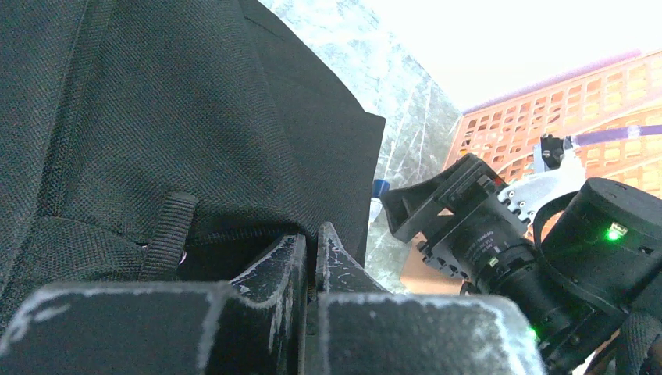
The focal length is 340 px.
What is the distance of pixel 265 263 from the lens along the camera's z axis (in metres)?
0.096

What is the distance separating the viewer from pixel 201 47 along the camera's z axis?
14.4 cm

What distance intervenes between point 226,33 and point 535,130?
0.475 metres

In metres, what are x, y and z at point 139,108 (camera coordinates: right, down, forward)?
(-0.074, -0.031, 0.130)

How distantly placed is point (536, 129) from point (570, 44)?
114 mm

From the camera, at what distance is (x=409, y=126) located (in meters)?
0.489

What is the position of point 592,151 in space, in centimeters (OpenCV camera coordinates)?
(32.6, -4.7, 41.5)

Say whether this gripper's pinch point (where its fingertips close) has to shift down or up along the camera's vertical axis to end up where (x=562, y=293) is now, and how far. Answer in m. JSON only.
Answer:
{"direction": "down", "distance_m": 0.050}

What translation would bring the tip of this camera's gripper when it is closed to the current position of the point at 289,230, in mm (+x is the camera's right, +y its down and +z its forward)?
(-11, -1, -10)

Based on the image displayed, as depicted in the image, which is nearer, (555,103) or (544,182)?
(544,182)

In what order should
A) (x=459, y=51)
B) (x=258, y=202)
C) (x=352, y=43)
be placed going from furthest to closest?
(x=459, y=51)
(x=352, y=43)
(x=258, y=202)

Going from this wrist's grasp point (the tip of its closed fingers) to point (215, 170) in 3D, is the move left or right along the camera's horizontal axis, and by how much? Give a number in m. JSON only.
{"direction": "left", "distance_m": 0.040}

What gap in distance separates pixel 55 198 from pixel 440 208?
10.73 inches

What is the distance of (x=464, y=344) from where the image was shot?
0.031 metres

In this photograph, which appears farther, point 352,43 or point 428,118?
point 428,118

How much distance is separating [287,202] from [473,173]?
20.5cm

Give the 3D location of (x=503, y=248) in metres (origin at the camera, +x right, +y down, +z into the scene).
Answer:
(0.132, 0.045, 0.256)

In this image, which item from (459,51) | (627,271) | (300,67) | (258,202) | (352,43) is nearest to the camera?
(258,202)

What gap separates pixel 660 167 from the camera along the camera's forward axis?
366mm

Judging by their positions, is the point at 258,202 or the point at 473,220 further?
the point at 473,220

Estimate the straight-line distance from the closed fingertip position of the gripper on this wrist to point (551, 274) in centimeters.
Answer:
16.3

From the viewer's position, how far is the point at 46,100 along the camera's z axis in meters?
0.113

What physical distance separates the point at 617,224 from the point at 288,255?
18.7cm

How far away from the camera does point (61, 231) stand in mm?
108

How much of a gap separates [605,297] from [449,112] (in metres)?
0.415

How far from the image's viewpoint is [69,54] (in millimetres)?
120

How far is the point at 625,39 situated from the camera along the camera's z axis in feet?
1.351
